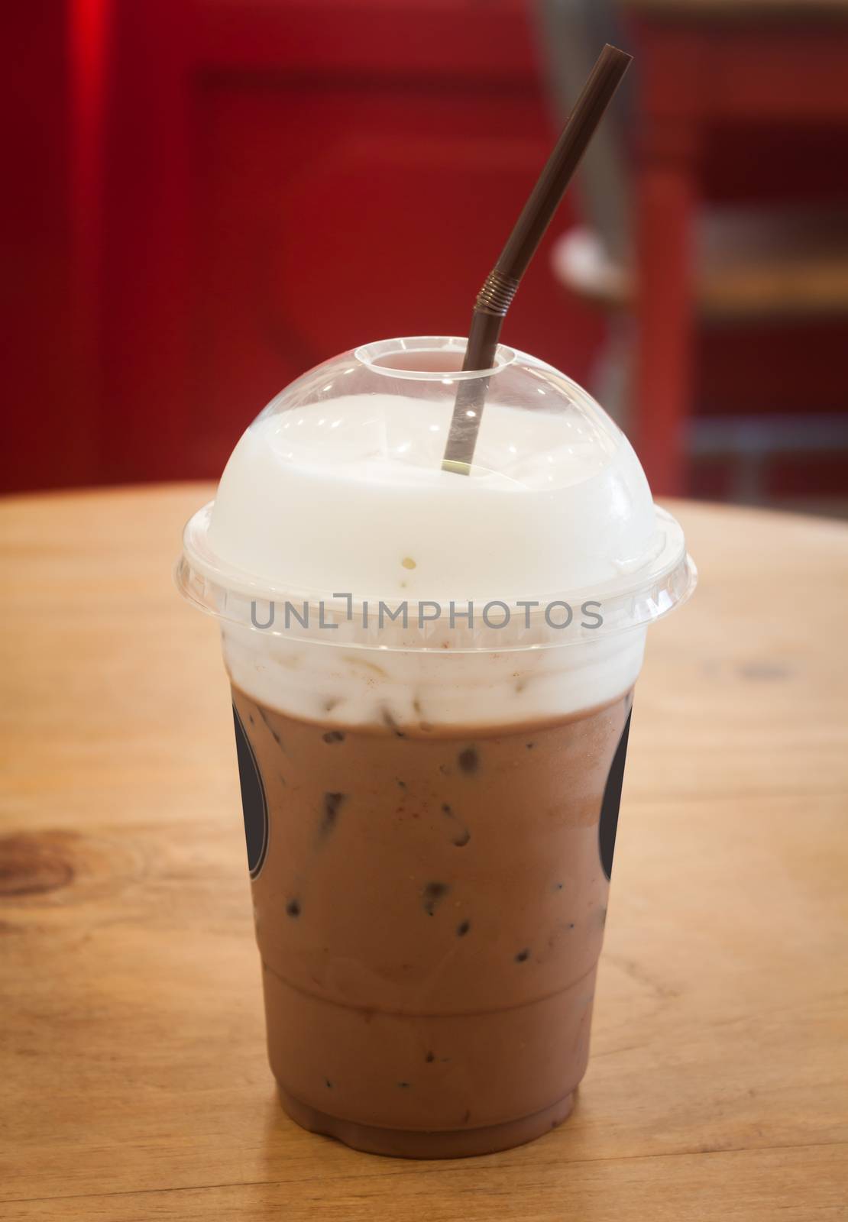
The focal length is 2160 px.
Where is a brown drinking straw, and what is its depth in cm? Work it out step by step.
Location: (523, 253)
Opposite edges: (442, 466), (607, 44)
Span in the image = √((607 − 442)² + (466 − 44)²) = 453 px
Physical span ≈ 8.9 cm
Distance from the camera = focal length × physical span ÷ span in the image = 2160 × 8.9 ÷ 453 = 42.4 cm
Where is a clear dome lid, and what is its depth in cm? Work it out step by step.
Location: (426, 519)
Opposite edges: (203, 509), (676, 523)
Span in the image = √((676 − 203)² + (523 − 509)²) = 473 px
Physical span ≈ 9.2 cm
Distance from the camera = focal length × physical span ÷ span in the image = 2160 × 9.2 ÷ 473 = 42.0 cm
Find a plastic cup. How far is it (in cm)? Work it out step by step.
Location: (434, 735)
Opposite edges: (428, 1156), (434, 337)
Span in the image = √((434 − 428)² + (1156 − 337)²) = 819 px
Physical span ≈ 16.2 cm
Distance from the camera = focal length × physical span ÷ span in the image = 2160 × 16.2 ÷ 819 = 42.7 cm
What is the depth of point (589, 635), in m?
0.413
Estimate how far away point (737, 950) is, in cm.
50.8
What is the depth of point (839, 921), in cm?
51.8
